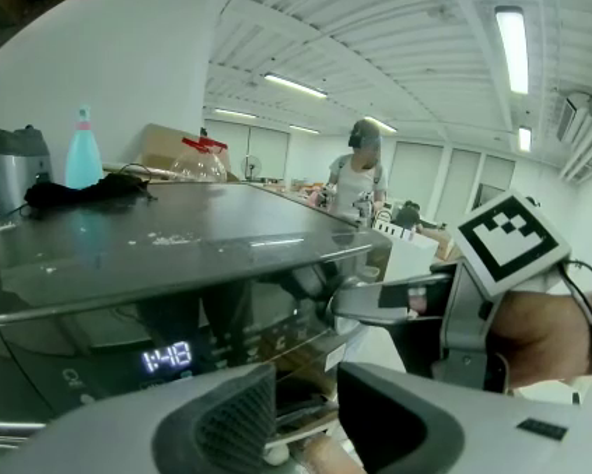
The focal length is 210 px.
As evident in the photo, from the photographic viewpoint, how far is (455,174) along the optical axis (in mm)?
4330

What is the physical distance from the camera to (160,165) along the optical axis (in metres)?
1.08

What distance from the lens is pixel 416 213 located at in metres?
3.15

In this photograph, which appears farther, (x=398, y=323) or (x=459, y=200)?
(x=459, y=200)

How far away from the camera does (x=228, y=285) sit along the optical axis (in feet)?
0.43

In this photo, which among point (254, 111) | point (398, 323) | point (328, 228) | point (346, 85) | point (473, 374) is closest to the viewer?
point (473, 374)

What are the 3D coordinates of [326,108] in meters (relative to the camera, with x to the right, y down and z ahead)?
(0.694, -3.050, 4.615)

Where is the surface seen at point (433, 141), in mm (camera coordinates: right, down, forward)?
(3402, -2484, 4573)

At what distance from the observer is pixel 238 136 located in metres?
5.73

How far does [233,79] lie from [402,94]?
3.08 meters

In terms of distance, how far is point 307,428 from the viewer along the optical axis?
0.20 metres

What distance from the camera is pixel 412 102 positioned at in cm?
321.2

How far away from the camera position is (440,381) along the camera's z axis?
0.11 meters

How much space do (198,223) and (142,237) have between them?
2.68 inches

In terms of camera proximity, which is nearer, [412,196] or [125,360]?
[125,360]

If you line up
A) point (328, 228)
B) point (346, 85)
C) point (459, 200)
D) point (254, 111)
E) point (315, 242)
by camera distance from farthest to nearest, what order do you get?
1. point (254, 111)
2. point (459, 200)
3. point (346, 85)
4. point (328, 228)
5. point (315, 242)

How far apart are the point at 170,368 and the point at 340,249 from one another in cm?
17.8

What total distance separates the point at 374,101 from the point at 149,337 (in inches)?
188.68

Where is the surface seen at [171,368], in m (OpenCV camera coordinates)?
(-0.089, 0.090, 0.119)

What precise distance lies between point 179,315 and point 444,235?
4.47 metres

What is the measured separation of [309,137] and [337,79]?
2.48 meters

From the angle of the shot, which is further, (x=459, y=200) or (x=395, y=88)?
(x=459, y=200)

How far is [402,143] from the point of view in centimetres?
502.8
